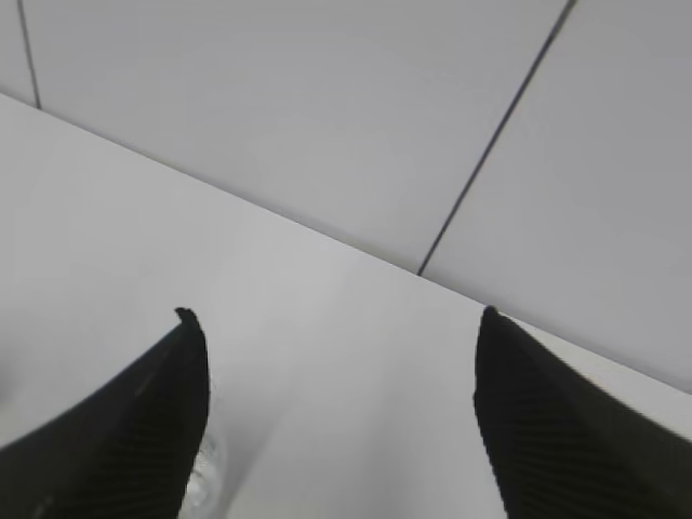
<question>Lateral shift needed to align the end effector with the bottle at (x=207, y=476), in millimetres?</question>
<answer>Roughly 82 millimetres left.</answer>
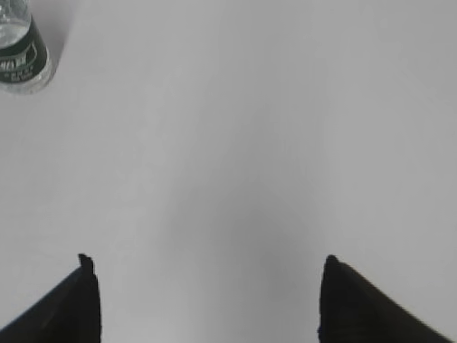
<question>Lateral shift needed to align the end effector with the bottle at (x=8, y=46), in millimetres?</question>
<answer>Roughly 166 millimetres left.</answer>
